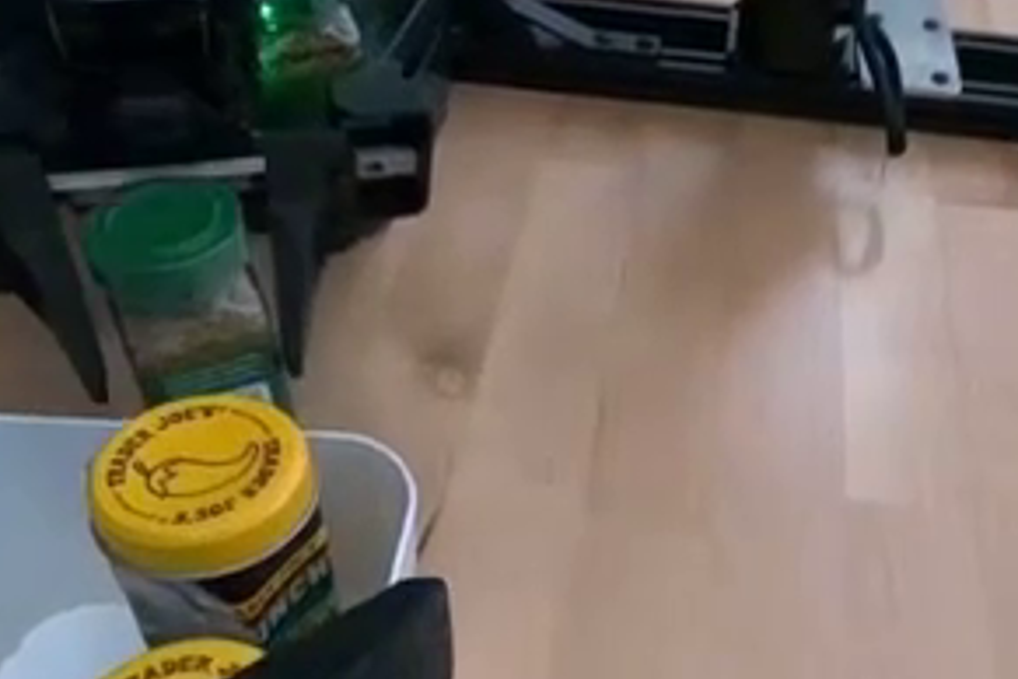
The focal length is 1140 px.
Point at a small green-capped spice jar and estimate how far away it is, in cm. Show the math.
Pixel: (166, 239)
Edges: (117, 323), (258, 282)
Size in the image = √((258 - 117)² + (323 - 282)²) = 147 px
Actual size ≈ 3.9 cm
Depth = focal length × actual size / size in the image = 1140 × 3.9 / 147 = 30.2 cm
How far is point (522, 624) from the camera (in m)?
0.37
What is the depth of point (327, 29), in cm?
43.7
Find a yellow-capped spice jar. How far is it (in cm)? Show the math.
Pixel: (204, 474)
Edges: (104, 546), (317, 506)
Size in the image = √((317 - 104)² + (546 - 506)²) = 217 px
Actual size ≈ 4.5 cm
Depth = focal length × actual size / size in the image = 1140 × 4.5 / 217 = 23.6 cm
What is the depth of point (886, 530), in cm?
40.4
